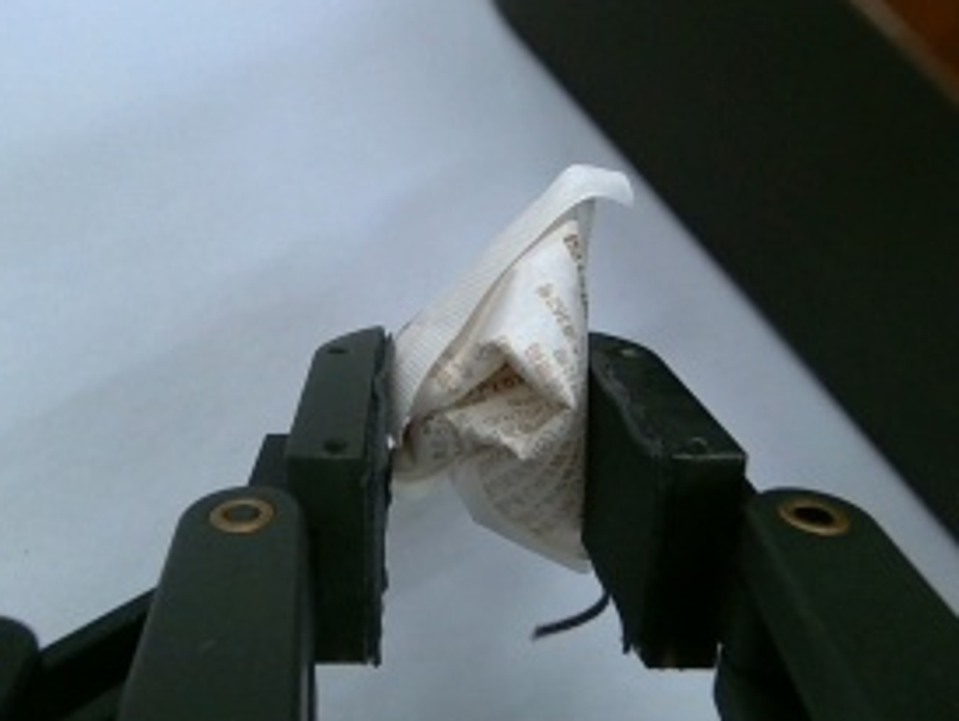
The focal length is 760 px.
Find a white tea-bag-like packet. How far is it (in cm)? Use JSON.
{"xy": [491, 344], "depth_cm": 8.8}
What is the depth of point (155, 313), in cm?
14.7
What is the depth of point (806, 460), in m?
0.146
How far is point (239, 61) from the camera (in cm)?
16.5
